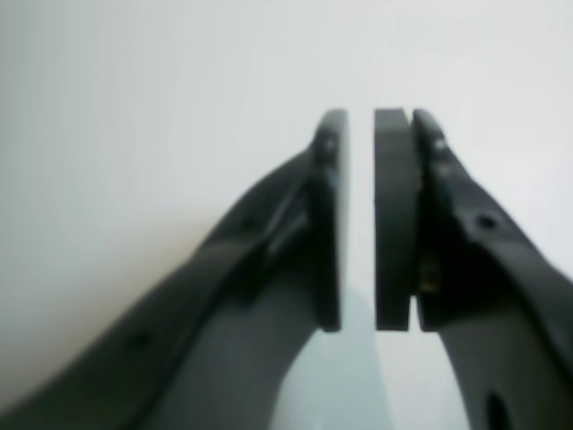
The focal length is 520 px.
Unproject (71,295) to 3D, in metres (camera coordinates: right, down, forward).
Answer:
(-0.074, 0.028, 0.202)

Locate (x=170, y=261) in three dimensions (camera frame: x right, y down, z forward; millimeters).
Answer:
(-39, 16, 195)

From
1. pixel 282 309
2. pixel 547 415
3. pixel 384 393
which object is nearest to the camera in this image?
pixel 547 415

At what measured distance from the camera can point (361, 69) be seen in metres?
0.20

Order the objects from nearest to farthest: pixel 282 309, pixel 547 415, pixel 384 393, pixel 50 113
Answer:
pixel 547 415 < pixel 282 309 < pixel 384 393 < pixel 50 113

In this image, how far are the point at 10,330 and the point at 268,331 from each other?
6.09 inches

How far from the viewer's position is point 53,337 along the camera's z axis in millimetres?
200

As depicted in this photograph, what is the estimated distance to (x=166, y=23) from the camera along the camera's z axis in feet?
0.74

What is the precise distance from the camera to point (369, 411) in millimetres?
161

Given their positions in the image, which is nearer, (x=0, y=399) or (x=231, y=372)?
(x=231, y=372)

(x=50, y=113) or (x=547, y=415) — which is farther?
(x=50, y=113)

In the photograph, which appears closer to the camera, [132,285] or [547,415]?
[547,415]

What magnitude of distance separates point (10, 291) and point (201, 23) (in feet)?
0.41

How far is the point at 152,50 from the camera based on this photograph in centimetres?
22.4

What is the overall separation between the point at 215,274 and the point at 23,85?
0.20 meters

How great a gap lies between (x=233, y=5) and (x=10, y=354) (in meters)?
0.15

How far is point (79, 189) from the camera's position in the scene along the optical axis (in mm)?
215

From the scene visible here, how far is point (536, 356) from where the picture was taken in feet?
0.20

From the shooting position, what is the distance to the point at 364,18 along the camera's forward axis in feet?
0.66

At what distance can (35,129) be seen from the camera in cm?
22.8

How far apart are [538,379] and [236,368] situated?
0.04 meters

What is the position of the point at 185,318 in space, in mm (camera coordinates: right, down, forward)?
(-12, 13, 69)

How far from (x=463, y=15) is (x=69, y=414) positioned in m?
0.19
